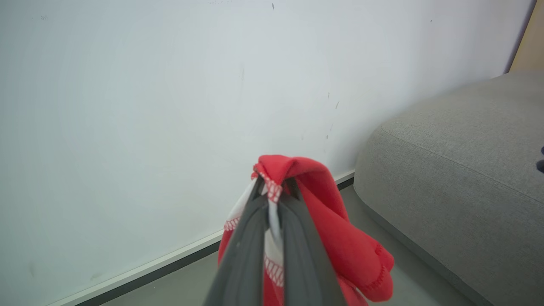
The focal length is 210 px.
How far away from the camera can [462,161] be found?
374mm

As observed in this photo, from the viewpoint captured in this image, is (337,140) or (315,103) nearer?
(315,103)

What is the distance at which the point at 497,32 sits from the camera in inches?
32.05

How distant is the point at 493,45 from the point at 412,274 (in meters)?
1.077

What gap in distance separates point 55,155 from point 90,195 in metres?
0.093

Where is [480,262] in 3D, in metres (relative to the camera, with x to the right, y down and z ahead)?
(0.378, 0.185, 0.355)

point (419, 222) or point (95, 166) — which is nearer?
point (95, 166)

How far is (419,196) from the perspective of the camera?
430mm

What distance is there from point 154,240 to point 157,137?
267 mm

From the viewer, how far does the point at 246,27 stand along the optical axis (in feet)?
1.265

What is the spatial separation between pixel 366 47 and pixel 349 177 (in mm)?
416

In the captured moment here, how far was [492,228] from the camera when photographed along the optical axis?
0.330m

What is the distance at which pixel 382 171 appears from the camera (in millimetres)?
497

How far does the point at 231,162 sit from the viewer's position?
1.643 feet

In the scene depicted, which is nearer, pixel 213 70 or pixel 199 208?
pixel 213 70

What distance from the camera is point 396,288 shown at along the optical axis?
0.480 m

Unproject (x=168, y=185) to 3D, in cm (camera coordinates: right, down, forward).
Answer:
(-23.4, 5.3, 45.1)

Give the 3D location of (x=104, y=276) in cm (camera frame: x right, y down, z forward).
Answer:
(-40.5, 27.4, 46.7)

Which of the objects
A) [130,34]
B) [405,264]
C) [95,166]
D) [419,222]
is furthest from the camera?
[405,264]

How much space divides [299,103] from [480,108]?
1.443 ft

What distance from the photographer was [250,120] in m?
0.475

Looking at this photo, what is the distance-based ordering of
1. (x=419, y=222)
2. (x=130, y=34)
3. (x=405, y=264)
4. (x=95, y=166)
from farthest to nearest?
1. (x=405, y=264)
2. (x=419, y=222)
3. (x=95, y=166)
4. (x=130, y=34)

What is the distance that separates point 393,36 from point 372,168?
38.1 cm
